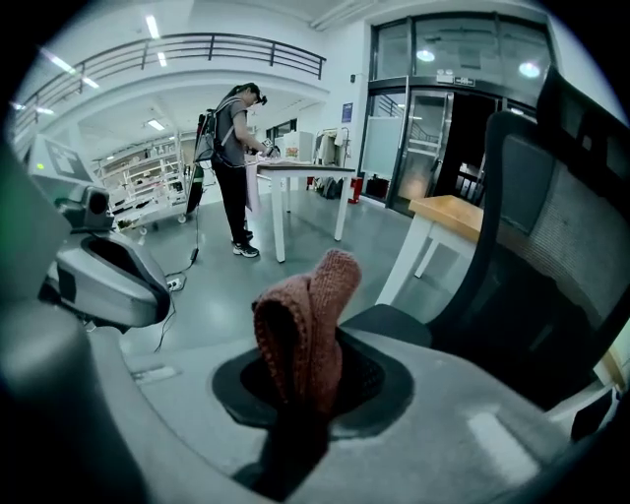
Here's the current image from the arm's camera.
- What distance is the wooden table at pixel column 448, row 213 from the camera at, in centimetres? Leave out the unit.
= 27.5
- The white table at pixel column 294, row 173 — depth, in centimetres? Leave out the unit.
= 86.6
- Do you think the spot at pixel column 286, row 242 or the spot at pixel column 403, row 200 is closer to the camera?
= spot at pixel column 286, row 242
